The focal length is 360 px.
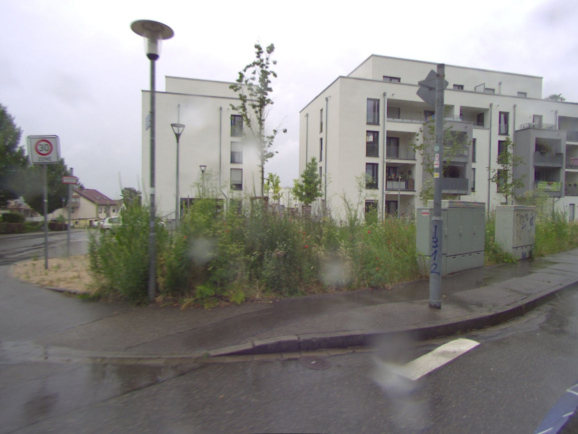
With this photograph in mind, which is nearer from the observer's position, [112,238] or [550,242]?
[112,238]

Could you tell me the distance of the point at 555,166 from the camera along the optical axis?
37845 mm

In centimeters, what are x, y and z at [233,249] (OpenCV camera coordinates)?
(-87, 48, 561)

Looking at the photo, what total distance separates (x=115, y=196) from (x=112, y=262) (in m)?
1.03

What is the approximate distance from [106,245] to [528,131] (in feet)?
137

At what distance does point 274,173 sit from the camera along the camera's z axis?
48.7 meters

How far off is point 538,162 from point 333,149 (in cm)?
2097

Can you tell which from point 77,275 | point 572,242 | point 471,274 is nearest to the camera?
point 77,275

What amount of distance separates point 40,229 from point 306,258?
47.8 m

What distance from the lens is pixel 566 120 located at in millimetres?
41568

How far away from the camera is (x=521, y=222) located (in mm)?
10673

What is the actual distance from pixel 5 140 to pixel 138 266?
31493 mm

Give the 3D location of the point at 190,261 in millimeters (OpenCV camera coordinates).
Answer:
(-1501, 654, 5464)

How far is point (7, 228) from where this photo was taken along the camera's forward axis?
30.6 metres

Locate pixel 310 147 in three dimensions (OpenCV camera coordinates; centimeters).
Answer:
(243, -765, 4108)

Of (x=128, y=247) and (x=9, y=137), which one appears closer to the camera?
(x=128, y=247)

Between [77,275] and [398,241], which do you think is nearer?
[77,275]

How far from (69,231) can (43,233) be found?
2975cm

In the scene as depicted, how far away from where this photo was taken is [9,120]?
2933 cm

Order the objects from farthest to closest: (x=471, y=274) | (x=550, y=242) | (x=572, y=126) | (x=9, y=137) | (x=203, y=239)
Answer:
1. (x=572, y=126)
2. (x=9, y=137)
3. (x=550, y=242)
4. (x=471, y=274)
5. (x=203, y=239)

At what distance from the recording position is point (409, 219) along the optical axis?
32.9 feet

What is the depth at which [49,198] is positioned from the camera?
48.2m

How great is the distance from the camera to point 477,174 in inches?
1440
